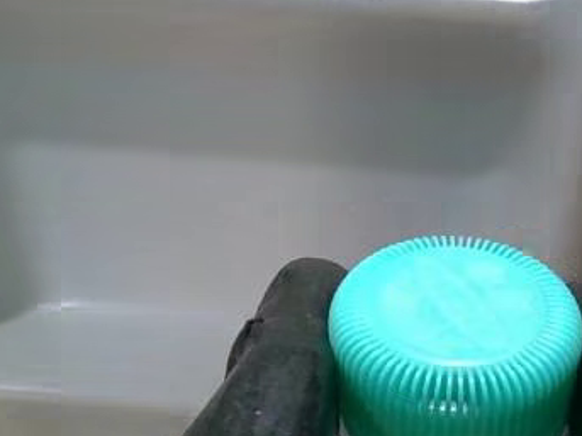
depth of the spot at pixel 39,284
~41.8 centimeters
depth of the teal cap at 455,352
~7.1 centimeters
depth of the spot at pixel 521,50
~26.0 centimeters
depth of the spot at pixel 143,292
~40.5 centimeters
